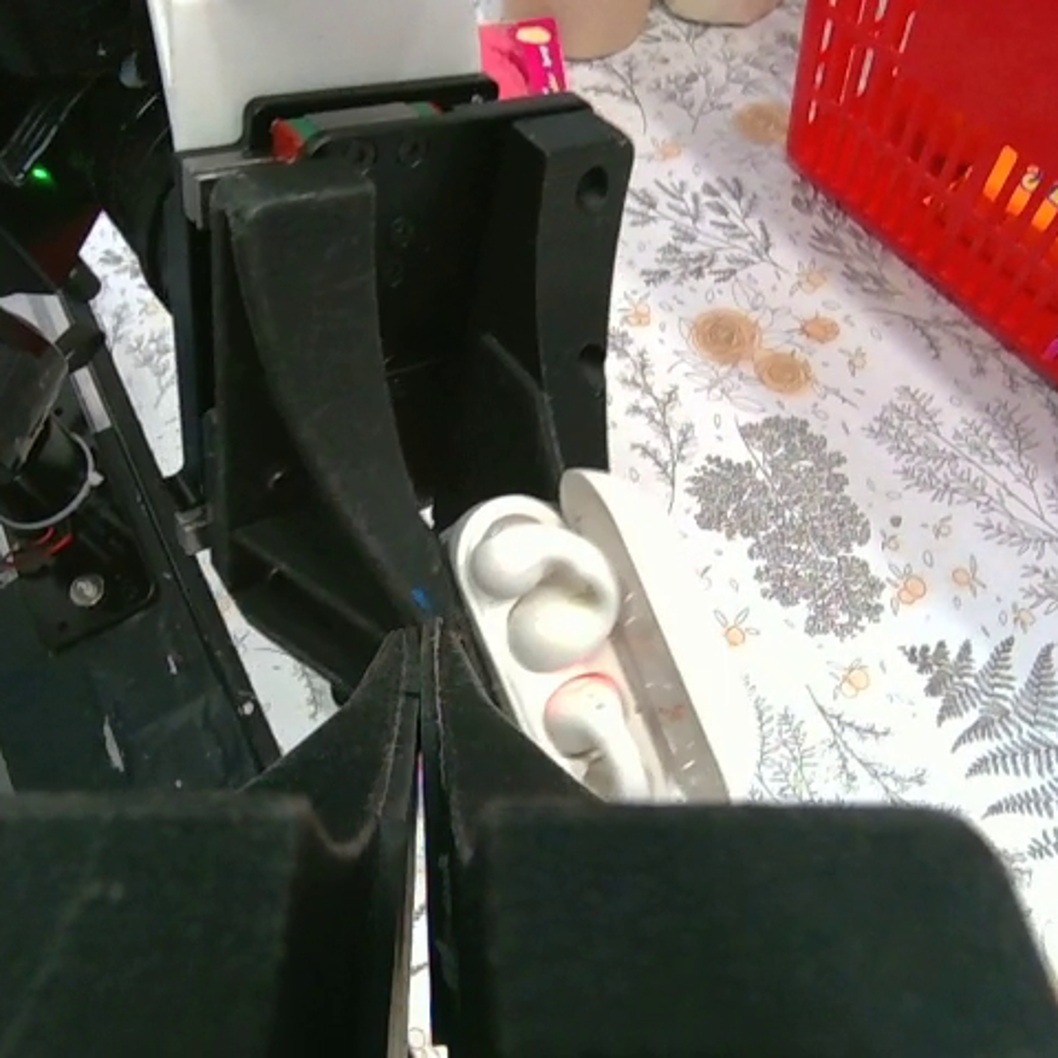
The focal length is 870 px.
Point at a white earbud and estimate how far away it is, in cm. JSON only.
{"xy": [534, 563], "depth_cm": 14.9}
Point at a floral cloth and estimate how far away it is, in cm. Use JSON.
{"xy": [907, 519], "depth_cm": 45.4}
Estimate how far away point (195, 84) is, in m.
0.13
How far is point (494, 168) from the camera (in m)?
0.15
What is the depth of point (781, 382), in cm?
49.7
